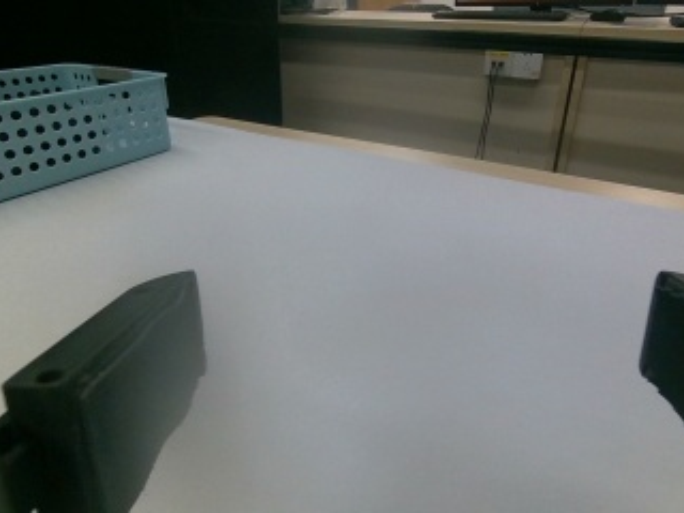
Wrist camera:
Tell me how far into the scene the basket near (33, 137) sits, measured from the camera. Report lengths in inches. Number only.
17.4
From this vantage point, how far off is the spot at (674, 69) (inches)? Number only.
47.8
I want to know how far the spot at (642, 445) is from the camera. Report lengths in inches. Number only.
7.2
the camera and the spot at (667, 144) more than 20 in apart? True or false?
true
